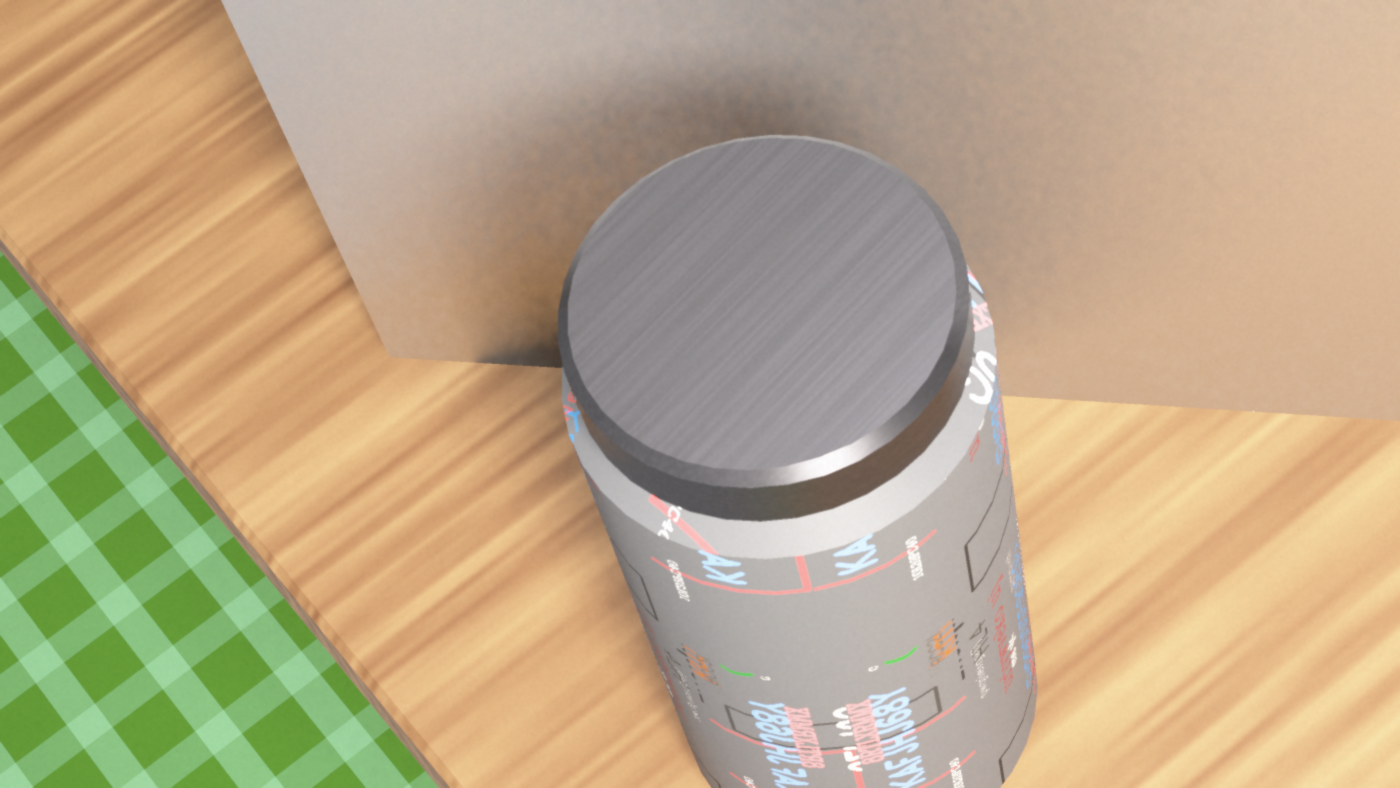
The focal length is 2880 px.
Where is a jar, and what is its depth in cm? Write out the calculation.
Pixel: (805, 467)
Edge pixels: (593, 497), (1007, 445)
Span in the image = sqrt((1007 - 593)**2 + (497 - 445)**2) = 417 px
Actual span ~ 6.9 cm
Distance = focal length * actual span / span in the image = 2880 * 6.9 / 417 = 47.7 cm
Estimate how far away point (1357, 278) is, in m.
0.553
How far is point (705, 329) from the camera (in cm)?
45.1
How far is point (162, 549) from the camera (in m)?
1.632
